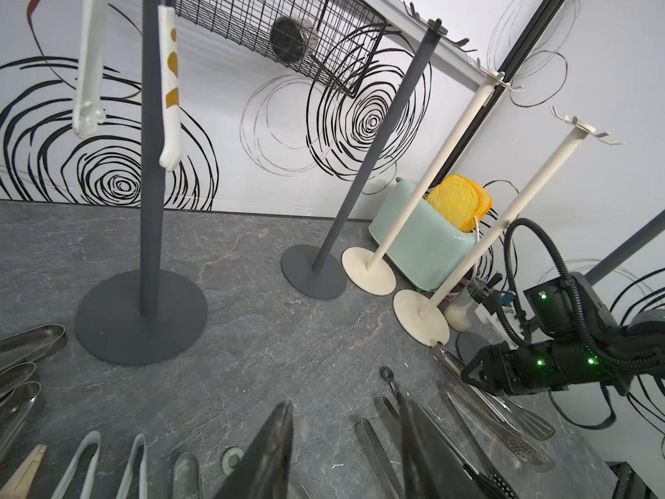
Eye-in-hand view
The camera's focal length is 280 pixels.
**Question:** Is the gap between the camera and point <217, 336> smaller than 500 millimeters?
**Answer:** Yes.

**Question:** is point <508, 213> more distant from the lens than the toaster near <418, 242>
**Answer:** No.

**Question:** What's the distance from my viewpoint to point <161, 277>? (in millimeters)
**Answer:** 416 millimeters.

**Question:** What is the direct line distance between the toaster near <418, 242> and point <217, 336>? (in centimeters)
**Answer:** 44.2 centimeters.

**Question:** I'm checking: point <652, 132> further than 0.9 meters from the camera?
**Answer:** No.

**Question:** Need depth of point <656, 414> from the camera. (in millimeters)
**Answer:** 499 millimeters.

